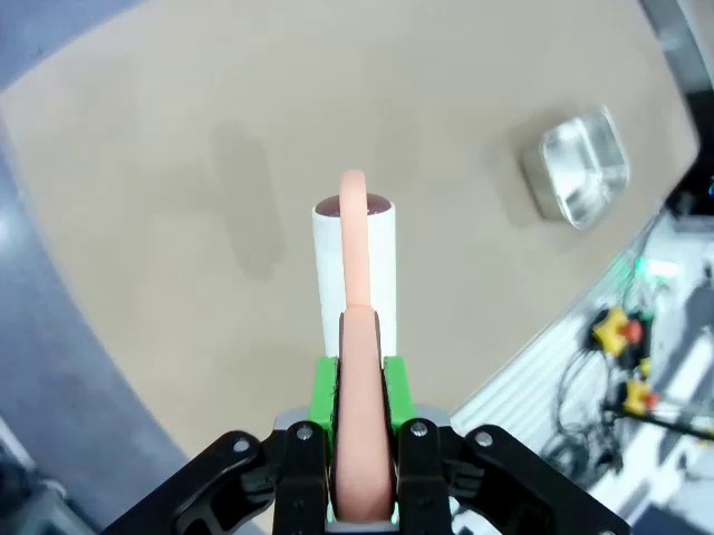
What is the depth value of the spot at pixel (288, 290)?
40.2 centimeters
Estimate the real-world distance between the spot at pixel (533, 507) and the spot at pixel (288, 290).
34.3 centimeters
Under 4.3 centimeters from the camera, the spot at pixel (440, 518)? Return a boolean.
false
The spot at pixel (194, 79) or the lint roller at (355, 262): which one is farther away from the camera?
the spot at pixel (194, 79)
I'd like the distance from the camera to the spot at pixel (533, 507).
8.0 centimeters
